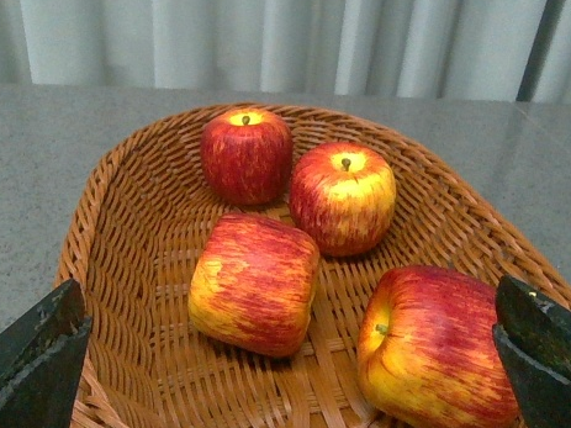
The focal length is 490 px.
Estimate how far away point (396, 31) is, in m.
0.640
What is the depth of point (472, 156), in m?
0.504
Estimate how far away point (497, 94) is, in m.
0.651
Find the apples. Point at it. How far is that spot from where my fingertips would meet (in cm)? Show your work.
Where the fingertips would meet: pixel (279, 284), depth ≈ 10.2 cm
Apples: pixel (254, 283), depth ≈ 22.3 cm
Forward = object depth − fingertip depth = 22.3 − 10.2 = 12.1 cm
Right of the fingertips ≈ -0.1 cm
Down from the fingertips ≈ 2.5 cm
Straight-line distance = √(forward² + right² + down²) = √(12.1² + (-0.1)² + 2.5²) = 12.4 cm
